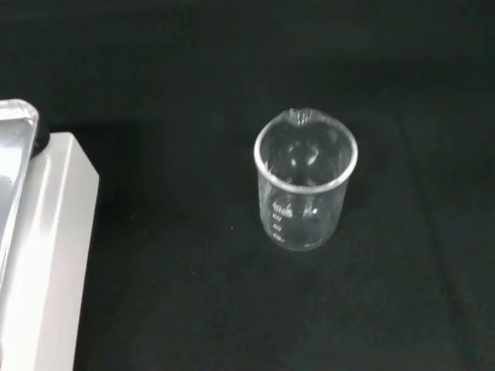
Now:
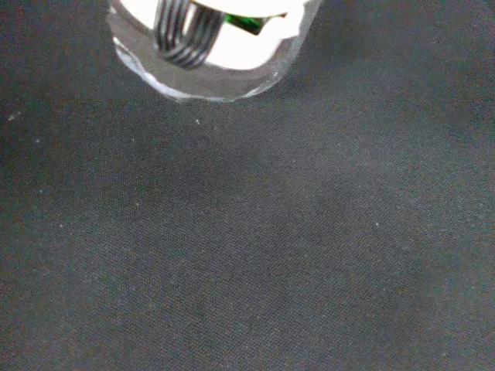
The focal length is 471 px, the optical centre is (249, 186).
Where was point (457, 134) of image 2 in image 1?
[380, 246]
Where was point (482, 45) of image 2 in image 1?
[406, 193]
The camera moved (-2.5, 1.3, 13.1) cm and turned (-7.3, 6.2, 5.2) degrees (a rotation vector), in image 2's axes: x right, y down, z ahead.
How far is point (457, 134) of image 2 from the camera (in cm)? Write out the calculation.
Match in image 1: (380, 246)
Lens distortion: small
Corrected for the turn = (380, 246) rotated by (7.3, -6.2, -5.2) degrees = (328, 176)
Shift in x = 328 - 457 = -129 px
Pixels from centre = 328 - 249 = 79 px
Depth = (focal length · move right - pixels from centre · move ahead) / shift = (471 · (-2.5) - 79 · 13.1) / (-129) = (-1177.5 - 1034.9) / (-129) = -2212.4 / (-129) = 17.2 cm
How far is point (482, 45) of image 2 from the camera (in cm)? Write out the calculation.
Match in image 1: (406, 193)
Lens distortion: small
Corrected for the turn = (406, 193) rotated by (7.3, -6.2, -5.2) degrees = (349, 122)
Shift in x = 349 - 482 = -133 px
Pixels from centre = 349 - 249 = 100 px
Depth = (focal length · move right - pixels from centre · move ahead) / shift = (471 · (-2.5) - 100 · 13.1) / (-133) = (-1177.5 - 1310) / (-133) = -2487.5 / (-133) = 18.7 cm
